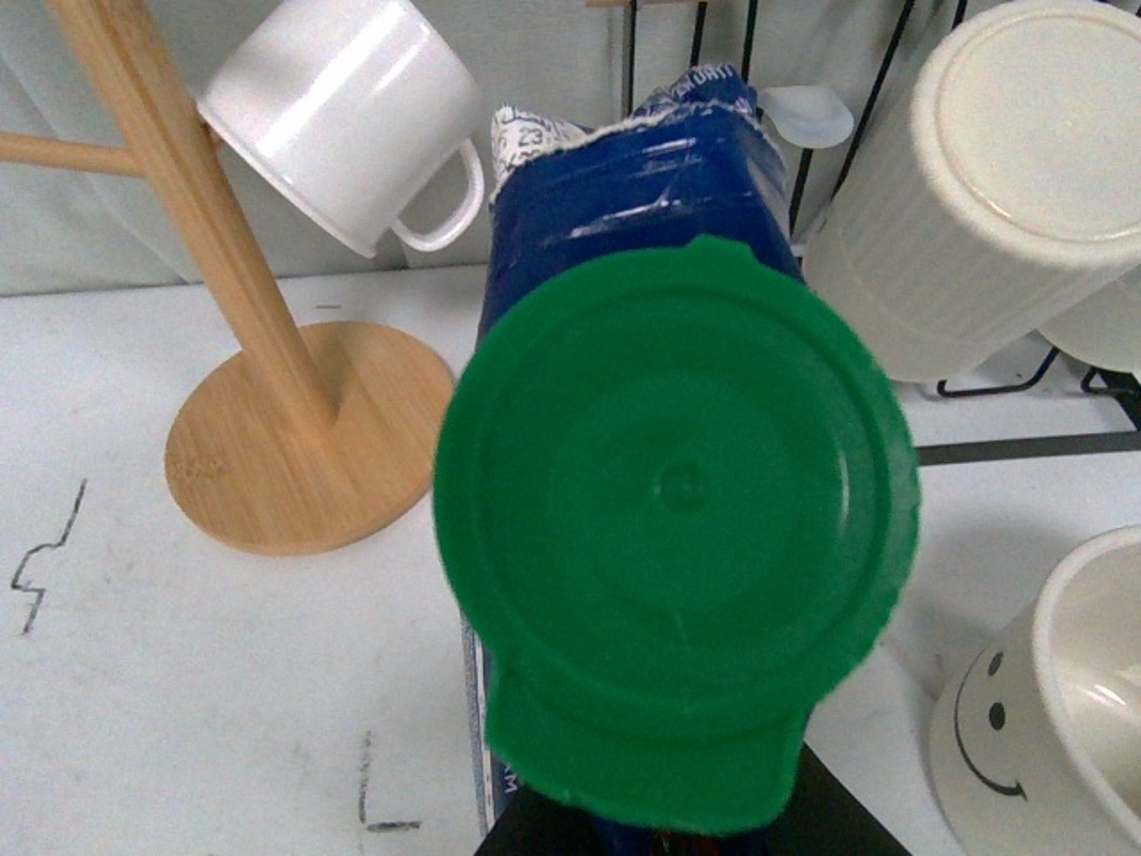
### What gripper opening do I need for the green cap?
Somewhere near 3.7 centimeters.

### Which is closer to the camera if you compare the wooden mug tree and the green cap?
Going with the green cap.

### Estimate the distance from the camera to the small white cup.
The small white cup sits about 20.4 centimeters away.

